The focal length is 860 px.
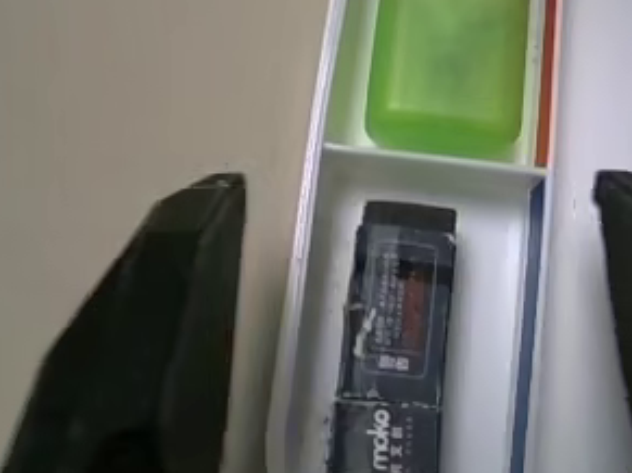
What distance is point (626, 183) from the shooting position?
0.113m

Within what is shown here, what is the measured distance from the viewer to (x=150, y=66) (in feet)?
0.504

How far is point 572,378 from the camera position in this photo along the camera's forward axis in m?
0.139

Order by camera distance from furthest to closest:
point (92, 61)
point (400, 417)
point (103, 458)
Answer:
point (92, 61), point (400, 417), point (103, 458)

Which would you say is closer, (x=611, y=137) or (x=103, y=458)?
(x=103, y=458)

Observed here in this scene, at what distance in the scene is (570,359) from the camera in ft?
0.459

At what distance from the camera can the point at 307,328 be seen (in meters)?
0.143

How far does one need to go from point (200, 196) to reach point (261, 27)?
5.7 centimetres

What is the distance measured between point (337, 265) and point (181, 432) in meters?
0.065

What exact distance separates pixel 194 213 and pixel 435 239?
0.160 ft

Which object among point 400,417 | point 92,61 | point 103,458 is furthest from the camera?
point 92,61

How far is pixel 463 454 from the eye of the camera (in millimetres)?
138

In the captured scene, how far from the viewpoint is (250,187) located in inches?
5.89

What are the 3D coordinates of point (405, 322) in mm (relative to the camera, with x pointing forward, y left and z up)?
(135, -14, -13)

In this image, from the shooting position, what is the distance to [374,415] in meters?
0.132

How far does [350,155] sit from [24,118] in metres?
0.059

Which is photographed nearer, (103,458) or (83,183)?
(103,458)

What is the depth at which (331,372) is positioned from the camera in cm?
14.2

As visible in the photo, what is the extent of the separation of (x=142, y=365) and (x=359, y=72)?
0.080 metres

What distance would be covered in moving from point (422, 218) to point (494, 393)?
30mm

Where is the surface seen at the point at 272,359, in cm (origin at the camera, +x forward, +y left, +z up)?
(14.5, 0.7, -2.0)

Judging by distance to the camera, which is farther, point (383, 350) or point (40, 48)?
point (40, 48)

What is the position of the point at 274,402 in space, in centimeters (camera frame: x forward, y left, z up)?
(14.1, 0.7, -2.6)
